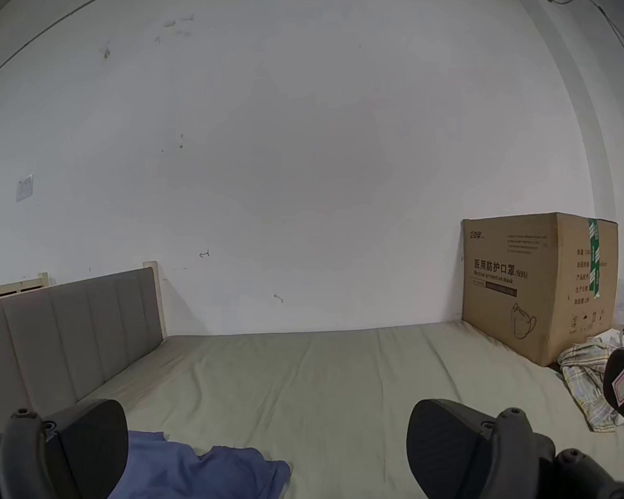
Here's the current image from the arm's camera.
- The spot at pixel <209, 429> is how far from the camera, in centimetres? A rough figure will do.
- approx. 48cm
- quick check: the spot at pixel <69, 263> or the spot at pixel <178, 354> closer to cam?
- the spot at pixel <178, 354>
- What's the depth to the spot at pixel <348, 421>, in centimetres? A rough figure will do.
- approx. 53cm
- Which object, the spot at pixel <354, 377> or the spot at pixel <448, 317>, has more distance to the camera?
- the spot at pixel <448, 317>
- In the actual world, the spot at pixel <178, 354> is how far from the spot at pixel <209, 429>, in centimetres? A rough figure will do.
- approx. 54cm
- Compute the depth of the spot at pixel <383, 106> in camera coordinates. Use centimetres. A rough figure will do.
- approx. 119cm
